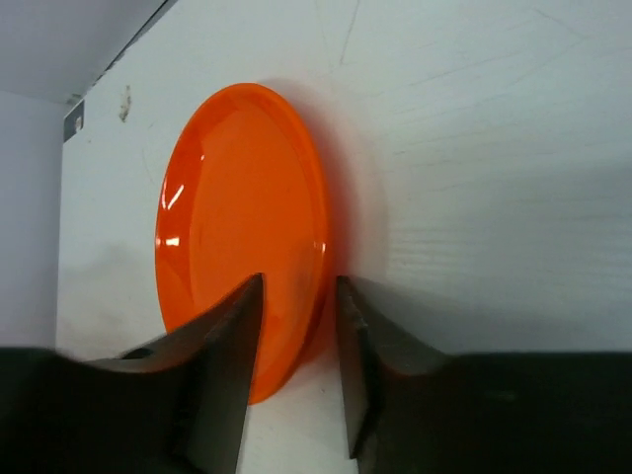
- How far does the camera sit from the orange plate @ 242,222? Round it.
- 7 inches.
- depth from camera for pixel 165,213
Round it.
- 9 inches.
- which one closer to camera, pixel 213,47 or pixel 231,231?
- Pixel 231,231.
- From where this photo was taken, how far away is pixel 178,24? Round it.
- 11 inches.
- In this picture, how far from the camera is pixel 153,62? Round it.
- 12 inches.
- What's the distance from my viewpoint to pixel 179,142? Round it.
- 8 inches.
- distance from the orange plate @ 242,222 to pixel 178,381? Round it.
- 5 inches.
